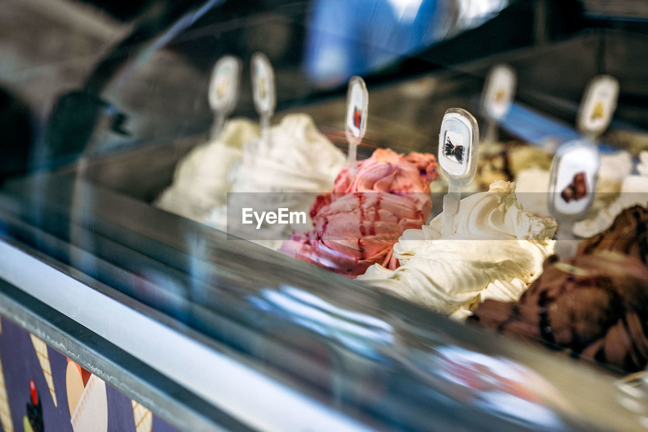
Edge to edge, the flavor label sign at (573, 179) spans 37 mm.
The range from the camera to the white gelato scoop at (470, 254) is 529 mm.
The camera sees the pink strawberry gelato at (366, 212) at a depth of 582 mm.
